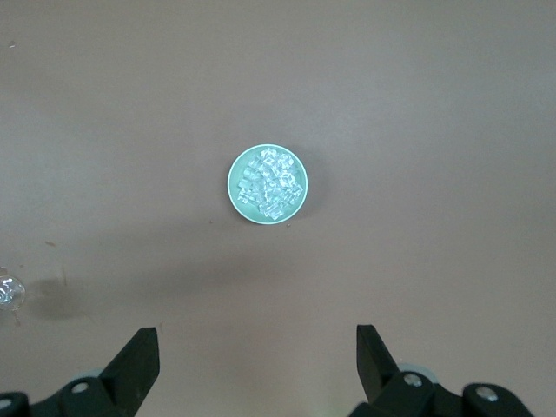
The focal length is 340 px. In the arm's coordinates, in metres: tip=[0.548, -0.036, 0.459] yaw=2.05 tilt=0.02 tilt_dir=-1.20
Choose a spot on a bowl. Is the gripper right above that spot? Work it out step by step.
Bowl: pixel (236, 193)
Where the gripper would land: (275, 216)
Gap right in the picture ≈ -0.067 m
Gap up in the picture ≈ 0.040 m
Picture right, in the arm's axes = (cos(yaw), sin(yaw)) = (cos(2.05), sin(2.05)) = (-0.461, 0.887)
Picture up, in the arm's axes = (-sin(yaw), cos(yaw)) = (-0.887, -0.461)
Move = gap right × picture right + gap up × picture up = -0.067 × (-0.461, 0.887) + 0.040 × (-0.887, -0.461) = (-0.005, -0.078) m
Target = tip + move = (0.548, -0.036) + (-0.005, -0.078) = (0.543, -0.114) m
Length of the move = √((-0.005)² + (-0.078)²) = 0.078 m
Lined up (within 0.02 m)? 0.078 ≥ 0.02, so no
